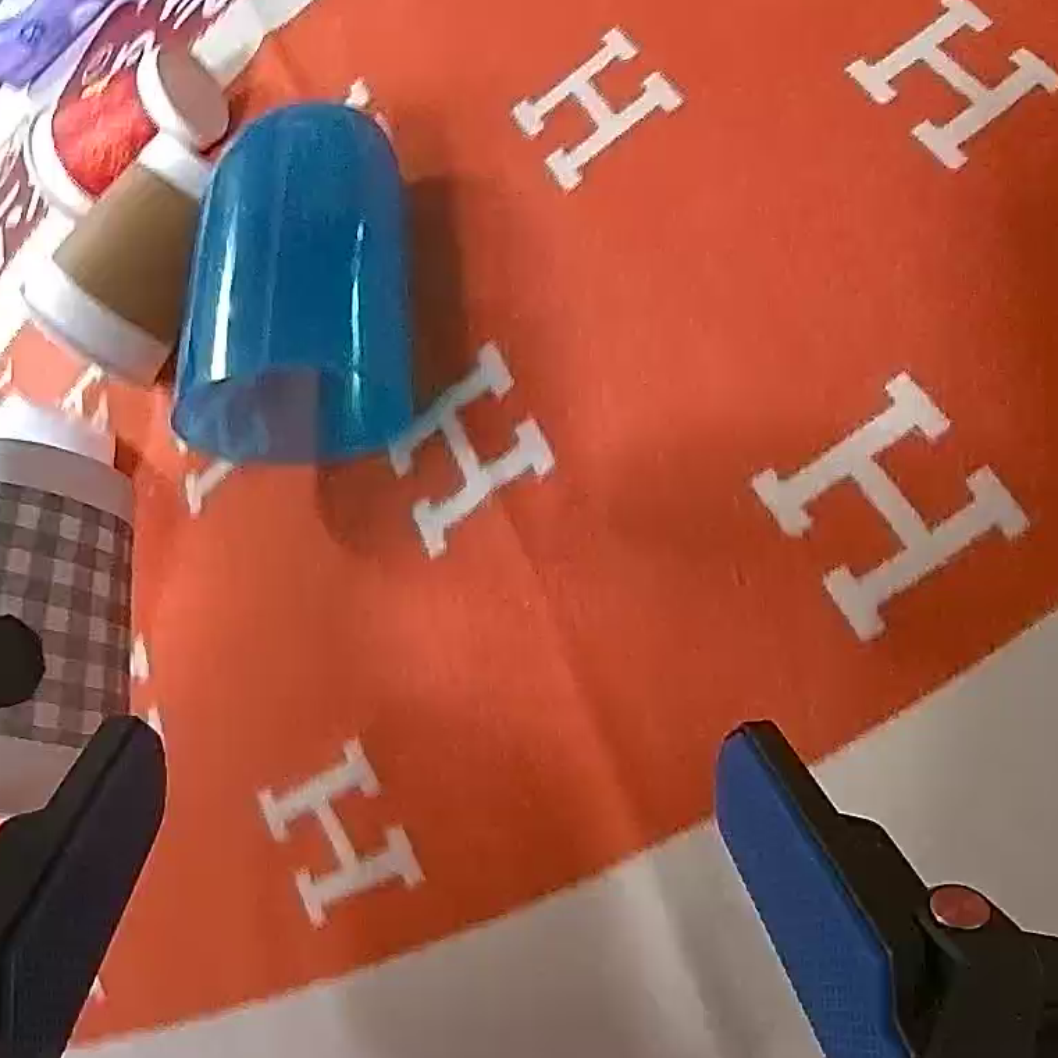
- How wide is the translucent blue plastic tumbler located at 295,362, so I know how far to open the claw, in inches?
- Close to 2.6in.
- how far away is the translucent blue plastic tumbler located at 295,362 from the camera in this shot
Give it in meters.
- It's 0.227m away.
